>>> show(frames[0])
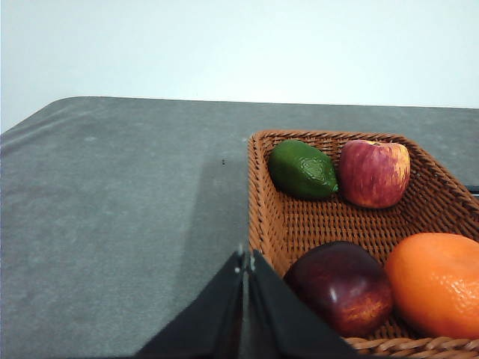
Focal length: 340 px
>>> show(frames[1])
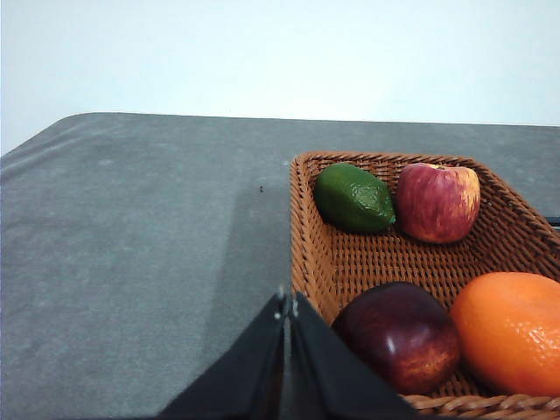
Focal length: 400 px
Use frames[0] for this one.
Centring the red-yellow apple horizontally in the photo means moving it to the left.
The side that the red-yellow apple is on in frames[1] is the right.
